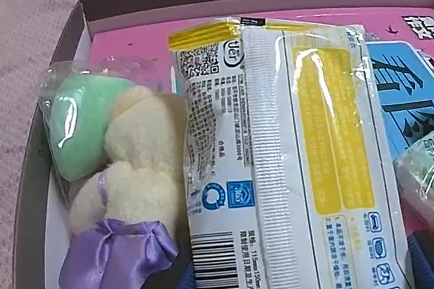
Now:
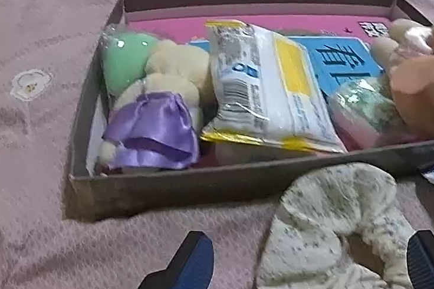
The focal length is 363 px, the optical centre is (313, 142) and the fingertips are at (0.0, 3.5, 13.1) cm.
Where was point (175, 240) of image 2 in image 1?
out of view
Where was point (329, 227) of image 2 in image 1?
out of view
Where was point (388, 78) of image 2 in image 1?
out of view
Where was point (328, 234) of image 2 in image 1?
out of view
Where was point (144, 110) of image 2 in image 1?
[110, 255]
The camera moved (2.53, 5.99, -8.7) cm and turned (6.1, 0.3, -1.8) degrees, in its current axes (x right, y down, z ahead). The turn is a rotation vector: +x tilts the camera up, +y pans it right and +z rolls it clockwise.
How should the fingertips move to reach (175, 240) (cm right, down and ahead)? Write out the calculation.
Match in image 1: out of view, so can't triangulate
Estimated depth ≈ 17.2 cm
Right of the camera ≈ -7.1 cm
Down from the camera ≈ 5.0 cm
From the fingertips = (right, down, depth) - fingertips = (-7.1, 5.0, 17.2) - (0.0, 3.5, 13.1) = (-7.1, 1.5, 4.1) cm
If I closed now, would that point be between the fingertips? no
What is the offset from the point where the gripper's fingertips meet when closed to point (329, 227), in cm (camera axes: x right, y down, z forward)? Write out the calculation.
Match in image 1: out of view, so can't triangulate
Estimated depth ≈ 18.6 cm
Right of the camera = (x - centre x) * depth / focal length = (329 - 313) * 18.6 / 363 = 0.8 cm
Down from the camera = (y - centre y) * depth / focal length = (227 - 142) * 18.6 / 363 = 4.4 cm
From the fingertips = (right, down, depth) - fingertips = (0.8, 4.4, 18.6) - (0.0, 3.5, 13.1) = (0.8, 0.9, 5.5) cm
If I closed now, would that point be between the fingertips? no
